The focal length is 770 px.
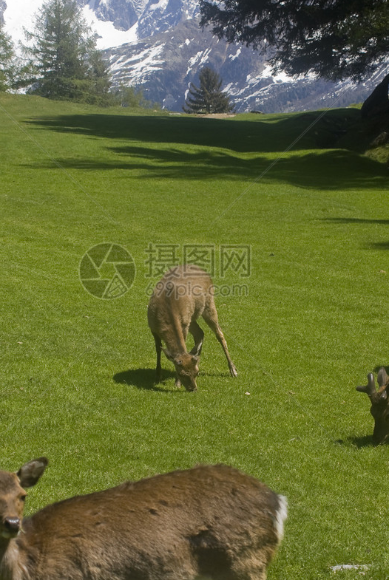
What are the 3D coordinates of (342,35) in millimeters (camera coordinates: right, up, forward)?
(9231, 15987, 48291)

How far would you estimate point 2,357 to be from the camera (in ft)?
47.2

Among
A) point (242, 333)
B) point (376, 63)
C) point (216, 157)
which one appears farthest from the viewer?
point (376, 63)

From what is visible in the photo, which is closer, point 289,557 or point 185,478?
point 185,478

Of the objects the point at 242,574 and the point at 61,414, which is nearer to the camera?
the point at 242,574

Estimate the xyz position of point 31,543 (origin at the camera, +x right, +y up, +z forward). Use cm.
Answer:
(-116, -180, 549)

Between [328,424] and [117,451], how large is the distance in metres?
3.65

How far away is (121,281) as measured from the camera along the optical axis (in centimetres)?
2212

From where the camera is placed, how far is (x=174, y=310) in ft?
46.0

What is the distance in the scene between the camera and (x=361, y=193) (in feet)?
122

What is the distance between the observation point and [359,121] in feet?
185

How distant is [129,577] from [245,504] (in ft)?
3.20

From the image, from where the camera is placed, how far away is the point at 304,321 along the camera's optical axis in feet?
61.6

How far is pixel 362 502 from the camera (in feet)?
31.6

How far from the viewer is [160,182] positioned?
37722 mm

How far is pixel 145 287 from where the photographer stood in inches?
855

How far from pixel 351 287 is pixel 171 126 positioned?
39.7m

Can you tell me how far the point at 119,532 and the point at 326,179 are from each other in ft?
122

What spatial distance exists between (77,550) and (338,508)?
15.6 feet

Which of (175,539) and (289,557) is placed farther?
(289,557)

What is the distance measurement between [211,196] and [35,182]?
8.37 metres

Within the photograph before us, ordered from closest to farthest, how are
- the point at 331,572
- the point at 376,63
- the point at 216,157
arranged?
1. the point at 331,572
2. the point at 216,157
3. the point at 376,63

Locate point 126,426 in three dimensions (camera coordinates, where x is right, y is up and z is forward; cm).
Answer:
(-104, -207, 1172)
